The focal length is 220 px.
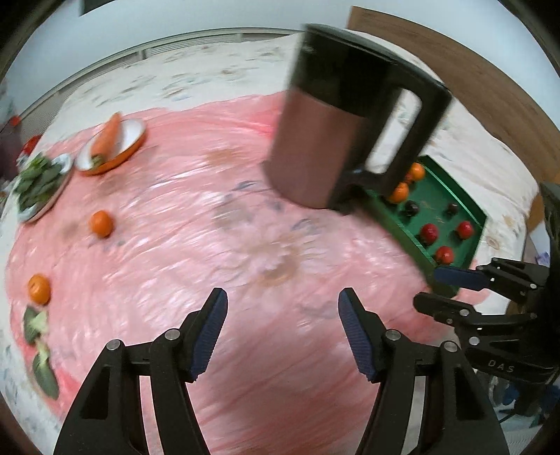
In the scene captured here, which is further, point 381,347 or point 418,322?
point 418,322

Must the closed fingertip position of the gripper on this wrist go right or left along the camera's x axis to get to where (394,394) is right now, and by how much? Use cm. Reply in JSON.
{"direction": "right", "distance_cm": 3.4}

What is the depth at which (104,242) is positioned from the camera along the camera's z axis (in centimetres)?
22.0

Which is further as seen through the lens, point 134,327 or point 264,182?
point 264,182

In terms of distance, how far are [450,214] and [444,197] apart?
53mm

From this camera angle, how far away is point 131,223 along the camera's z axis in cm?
23.9

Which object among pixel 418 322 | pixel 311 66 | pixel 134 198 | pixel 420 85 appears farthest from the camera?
pixel 134 198

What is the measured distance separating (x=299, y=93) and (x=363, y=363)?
240mm

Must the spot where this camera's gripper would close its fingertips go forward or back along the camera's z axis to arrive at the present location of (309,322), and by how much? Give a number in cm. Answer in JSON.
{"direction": "forward", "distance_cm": 7.4}

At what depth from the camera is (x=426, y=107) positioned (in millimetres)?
128

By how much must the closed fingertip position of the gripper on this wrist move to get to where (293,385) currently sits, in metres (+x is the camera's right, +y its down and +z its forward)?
(0.011, 0.103, 0.033)

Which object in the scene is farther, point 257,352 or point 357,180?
point 357,180

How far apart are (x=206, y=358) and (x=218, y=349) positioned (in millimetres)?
117

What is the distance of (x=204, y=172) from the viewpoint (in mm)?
298

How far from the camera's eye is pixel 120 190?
264 millimetres

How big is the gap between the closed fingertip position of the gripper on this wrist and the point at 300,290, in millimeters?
100

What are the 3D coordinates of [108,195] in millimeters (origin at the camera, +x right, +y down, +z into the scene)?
(-274, -65, 256)

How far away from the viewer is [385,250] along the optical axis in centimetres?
26.8

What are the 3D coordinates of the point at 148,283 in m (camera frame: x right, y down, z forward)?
(-0.148, 0.053, 0.203)

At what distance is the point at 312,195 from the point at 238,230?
0.367 feet

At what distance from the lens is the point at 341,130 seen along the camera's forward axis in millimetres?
205

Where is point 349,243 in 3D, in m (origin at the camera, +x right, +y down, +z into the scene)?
(0.090, 0.009, 0.271)

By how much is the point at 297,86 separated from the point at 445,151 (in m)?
0.585

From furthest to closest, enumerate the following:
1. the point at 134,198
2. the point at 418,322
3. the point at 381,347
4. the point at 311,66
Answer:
the point at 134,198
the point at 418,322
the point at 311,66
the point at 381,347

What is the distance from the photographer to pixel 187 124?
0.358m

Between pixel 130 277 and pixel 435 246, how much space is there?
0.441m

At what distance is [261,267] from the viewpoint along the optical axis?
0.234 metres
